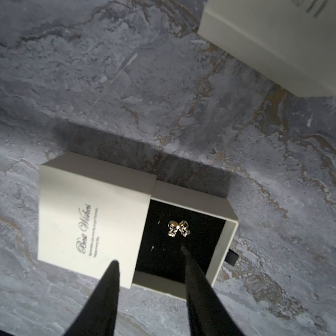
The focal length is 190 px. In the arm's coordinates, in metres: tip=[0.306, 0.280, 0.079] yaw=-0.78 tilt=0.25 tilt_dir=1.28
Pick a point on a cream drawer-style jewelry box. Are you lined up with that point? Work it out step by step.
Cream drawer-style jewelry box: pixel (86, 209)
Where the gripper would land: (163, 219)
Offset right in the image: about -0.053 m
Offset up in the image: about 0.011 m
Image right, in the arm's axes = (cos(yaw), sin(yaw)) = (cos(-0.78), sin(-0.78)) = (0.711, -0.703)
Image up, in the arm's axes = (-sin(yaw), cos(yaw)) = (0.703, 0.711)
Move = offset right * image right + offset up * image up = -0.053 * (0.711, -0.703) + 0.011 * (0.703, 0.711) = (-0.030, 0.045) m
Target = tip + move = (0.306, 0.280) + (-0.030, 0.045) = (0.276, 0.325) m
Length of the move = sqrt((-0.030)^2 + 0.045^2) = 0.054 m
Lined up (within 0.02 m)? 0.054 >= 0.02, so no
